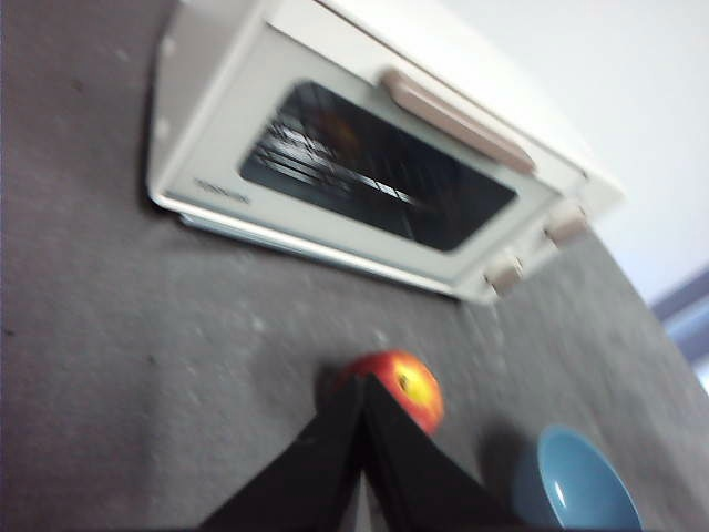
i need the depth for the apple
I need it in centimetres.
33.7cm.

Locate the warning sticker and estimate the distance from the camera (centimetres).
No warning sticker visible.

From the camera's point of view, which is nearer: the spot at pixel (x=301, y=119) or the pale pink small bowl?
Can't see any pale pink small bowl.

